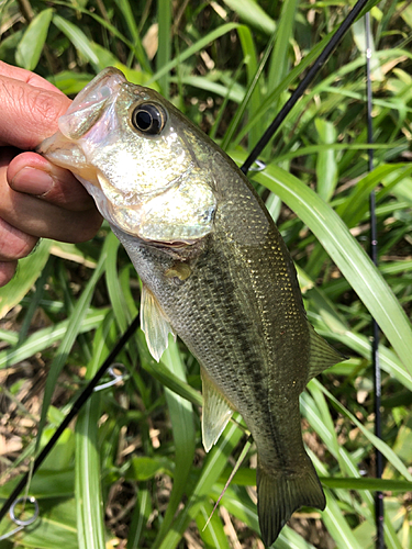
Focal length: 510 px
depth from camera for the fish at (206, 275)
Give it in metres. Roughly 0.210 metres.
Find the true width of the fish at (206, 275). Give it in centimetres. Best guess: 6.2 centimetres.
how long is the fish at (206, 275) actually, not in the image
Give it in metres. Roughly 0.200 metres.
